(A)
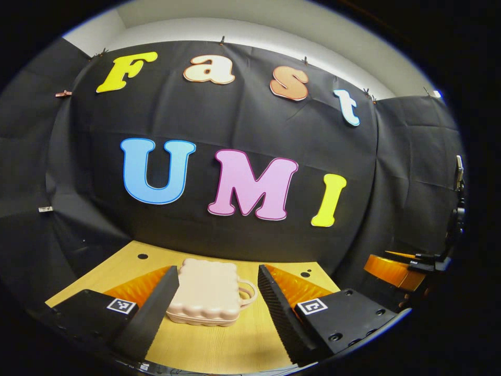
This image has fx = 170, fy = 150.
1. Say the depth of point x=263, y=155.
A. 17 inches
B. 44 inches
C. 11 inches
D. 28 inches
D
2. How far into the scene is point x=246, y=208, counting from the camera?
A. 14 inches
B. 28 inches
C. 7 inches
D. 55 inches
B
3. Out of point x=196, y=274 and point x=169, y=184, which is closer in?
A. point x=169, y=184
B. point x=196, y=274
B
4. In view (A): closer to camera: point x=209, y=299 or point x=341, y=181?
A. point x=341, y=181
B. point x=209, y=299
B
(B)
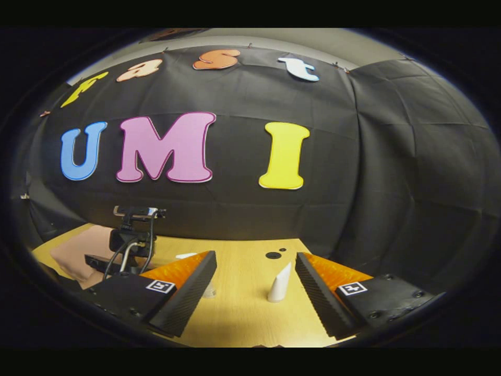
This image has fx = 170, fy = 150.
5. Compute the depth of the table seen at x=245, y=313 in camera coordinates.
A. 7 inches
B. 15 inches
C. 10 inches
C
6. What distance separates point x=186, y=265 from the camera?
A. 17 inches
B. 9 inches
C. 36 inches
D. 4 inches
D
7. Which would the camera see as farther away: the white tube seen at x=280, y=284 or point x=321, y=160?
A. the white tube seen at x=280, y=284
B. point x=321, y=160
B
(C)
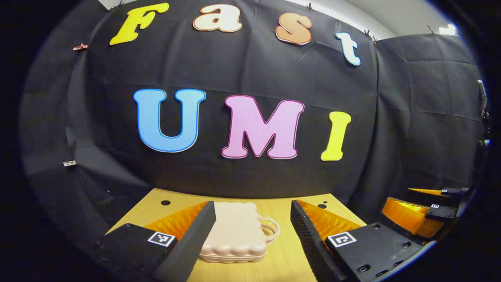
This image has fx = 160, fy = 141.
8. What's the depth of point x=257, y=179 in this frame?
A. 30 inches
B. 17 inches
A
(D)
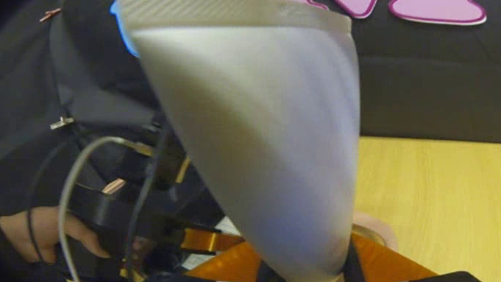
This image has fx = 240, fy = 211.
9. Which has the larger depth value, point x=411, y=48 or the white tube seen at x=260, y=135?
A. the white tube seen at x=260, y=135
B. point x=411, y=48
B
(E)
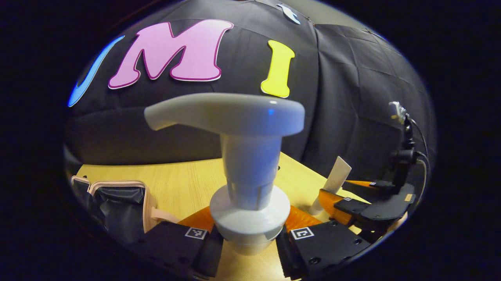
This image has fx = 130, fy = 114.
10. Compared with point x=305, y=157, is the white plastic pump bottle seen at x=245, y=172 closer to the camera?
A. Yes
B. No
A
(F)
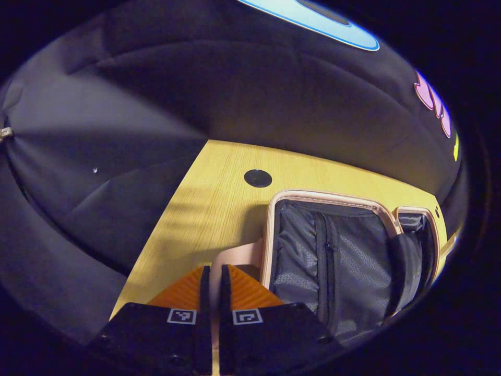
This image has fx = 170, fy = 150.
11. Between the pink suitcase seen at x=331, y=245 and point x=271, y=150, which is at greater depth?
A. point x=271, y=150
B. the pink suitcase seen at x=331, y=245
A
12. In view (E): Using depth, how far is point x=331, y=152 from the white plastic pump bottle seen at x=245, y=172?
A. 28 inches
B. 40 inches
A
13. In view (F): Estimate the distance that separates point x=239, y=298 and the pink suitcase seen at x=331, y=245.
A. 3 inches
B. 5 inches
B
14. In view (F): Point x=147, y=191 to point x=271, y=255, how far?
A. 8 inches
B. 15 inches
B
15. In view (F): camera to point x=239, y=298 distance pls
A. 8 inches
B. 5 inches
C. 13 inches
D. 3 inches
D
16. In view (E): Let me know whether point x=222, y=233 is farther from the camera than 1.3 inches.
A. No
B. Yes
B
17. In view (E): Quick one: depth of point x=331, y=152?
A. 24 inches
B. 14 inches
A
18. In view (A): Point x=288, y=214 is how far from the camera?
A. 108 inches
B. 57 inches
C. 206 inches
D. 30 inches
D
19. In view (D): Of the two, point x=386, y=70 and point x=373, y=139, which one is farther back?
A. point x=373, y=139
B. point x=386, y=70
A
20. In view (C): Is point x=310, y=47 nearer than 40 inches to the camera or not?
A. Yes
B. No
A
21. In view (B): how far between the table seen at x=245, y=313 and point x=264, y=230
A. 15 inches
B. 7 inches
A
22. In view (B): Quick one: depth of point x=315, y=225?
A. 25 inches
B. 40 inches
A
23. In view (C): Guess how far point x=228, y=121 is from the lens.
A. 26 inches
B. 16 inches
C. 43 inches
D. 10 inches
A
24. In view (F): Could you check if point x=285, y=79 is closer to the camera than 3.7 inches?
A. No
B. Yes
A
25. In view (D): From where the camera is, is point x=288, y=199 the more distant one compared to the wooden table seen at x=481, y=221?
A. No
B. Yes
A
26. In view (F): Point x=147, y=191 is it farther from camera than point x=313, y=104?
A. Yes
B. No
A
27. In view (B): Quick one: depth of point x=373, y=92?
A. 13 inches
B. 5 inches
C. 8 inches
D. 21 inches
D
